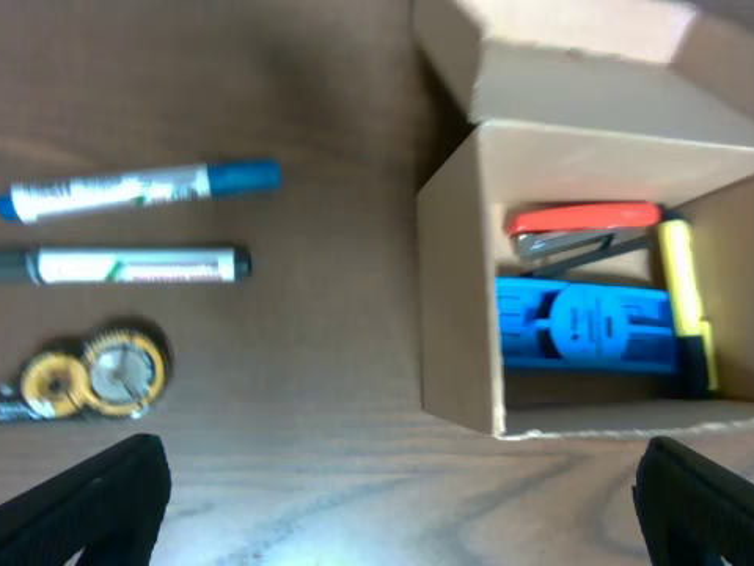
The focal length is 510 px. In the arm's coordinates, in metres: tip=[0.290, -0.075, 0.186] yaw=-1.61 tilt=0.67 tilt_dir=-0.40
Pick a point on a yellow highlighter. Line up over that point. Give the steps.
Yellow highlighter: pixel (699, 371)
Spot straight below the gripper: (299, 399)
Gap right in the image ~ 0.238 m
Gap up in the image ~ 0.017 m
Image right, in the arm's axes = (cos(yaw), sin(yaw)) = (cos(-1.61), sin(-1.61)) = (-0.039, -0.999)
Image up, in the arm's axes = (-sin(yaw), cos(yaw)) = (0.999, -0.039)
Move = gap right * image right + gap up * image up = 0.238 * (-0.039, -0.999) + 0.017 * (0.999, -0.039) = (0.008, -0.238) m
Target = tip + move = (0.290, -0.075) + (0.008, -0.238) = (0.298, -0.313) m
Length of the move = sqrt(0.008**2 + (-0.238)**2) = 0.238 m
Lined up already (within 0.02 m)? 0.238 >= 0.02, so no
